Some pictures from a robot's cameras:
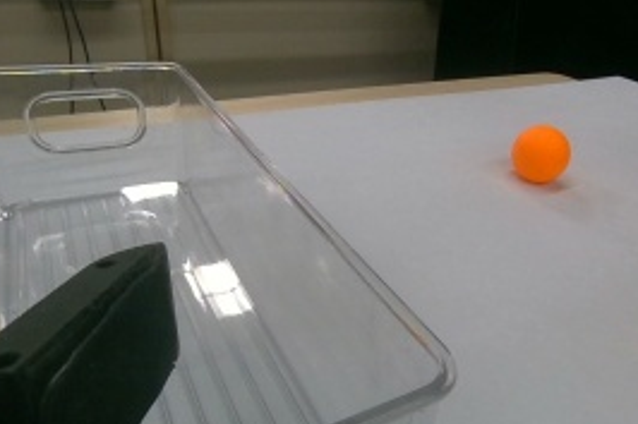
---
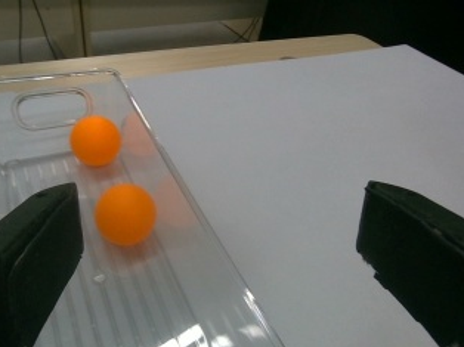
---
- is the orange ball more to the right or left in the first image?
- Right.
